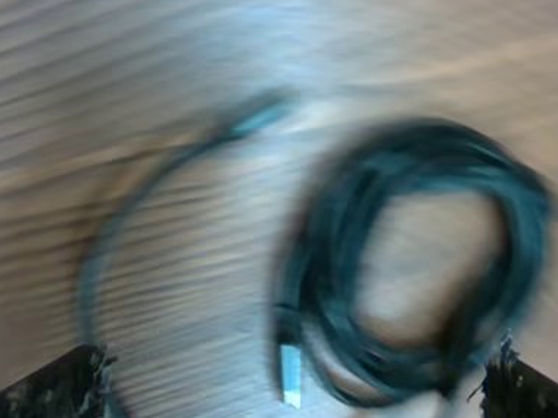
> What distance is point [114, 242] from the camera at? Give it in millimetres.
approx. 175 millimetres
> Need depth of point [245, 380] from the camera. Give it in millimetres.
approx. 192 millimetres
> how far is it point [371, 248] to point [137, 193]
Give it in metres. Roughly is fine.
approx. 0.09 metres
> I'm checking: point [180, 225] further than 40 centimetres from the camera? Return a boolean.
false
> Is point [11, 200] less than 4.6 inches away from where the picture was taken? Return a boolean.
false
